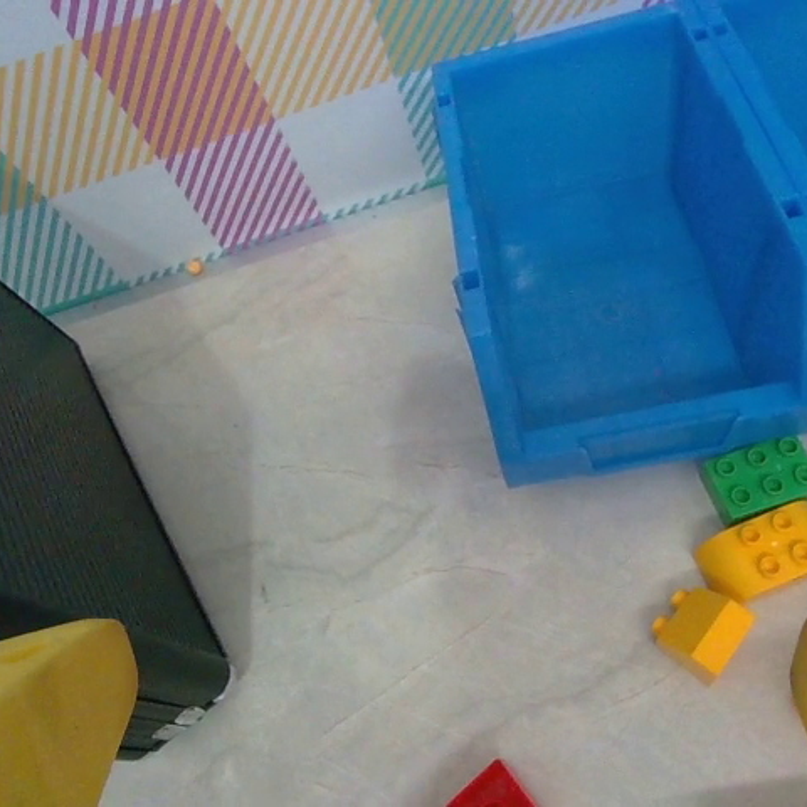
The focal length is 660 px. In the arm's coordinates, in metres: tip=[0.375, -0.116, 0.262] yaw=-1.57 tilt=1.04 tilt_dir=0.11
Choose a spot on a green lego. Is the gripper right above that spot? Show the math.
Green lego: pixel (762, 478)
Going straight down, the gripper lands at: (564, 775)
Gap right in the image: about 0.110 m
Gap up in the image: about 0.124 m
Image right, in the arm's axes = (cos(yaw), sin(yaw)) = (cos(-1.57), sin(-1.57)) = (0.001, -1.000)
Image up, in the arm's axes = (-sin(yaw), cos(yaw)) = (1.000, 0.001)
Move = gap right * image right + gap up * image up = 0.110 * (0.001, -1.000) + 0.124 * (1.000, 0.001) = (0.124, -0.110) m
Target = tip + move = (0.375, -0.116) + (0.124, -0.110) = (0.499, -0.226) m
Length of the move = sqrt(0.124^2 + (-0.110)^2) = 0.166 m
Lined up (within 0.02 m)? 0.166 >= 0.02, so no
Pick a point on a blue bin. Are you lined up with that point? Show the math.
Blue bin: pixel (643, 284)
Going straight down, the gripper lands at: (564, 775)
Gap right in the image: about 0.076 m
Gap up in the image: about 0.266 m
Image right, in the arm's axes = (cos(yaw), sin(yaw)) = (cos(-1.57), sin(-1.57)) = (0.001, -1.000)
Image up, in the arm's axes = (-sin(yaw), cos(yaw)) = (1.000, 0.001)
Move = gap right * image right + gap up * image up = 0.076 * (0.001, -1.000) + 0.266 * (1.000, 0.001) = (0.266, -0.076) m
Target = tip + move = (0.375, -0.116) + (0.266, -0.076) = (0.641, -0.192) m
Length of the move = sqrt(0.266^2 + (-0.076)^2) = 0.277 m
Lined up (within 0.02 m)? 0.277 >= 0.02, so no
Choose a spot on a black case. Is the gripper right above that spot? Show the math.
Black case: pixel (46, 530)
Going straight down, the gripper lands at: (564, 775)
Gap right in the image: about -0.188 m
Gap up in the image: about 0.080 m
Image right, in the arm's axes = (cos(yaw), sin(yaw)) = (cos(-1.57), sin(-1.57)) = (0.001, -1.000)
Image up, in the arm's axes = (-sin(yaw), cos(yaw)) = (1.000, 0.001)
Move = gap right * image right + gap up * image up = -0.188 * (0.001, -1.000) + 0.080 * (1.000, 0.001) = (0.080, 0.188) m
Target = tip + move = (0.375, -0.116) + (0.080, 0.188) = (0.455, 0.072) m
Length of the move = sqrt(0.080^2 + 0.188^2) = 0.204 m
Lined up (within 0.02 m)? 0.204 >= 0.02, so no
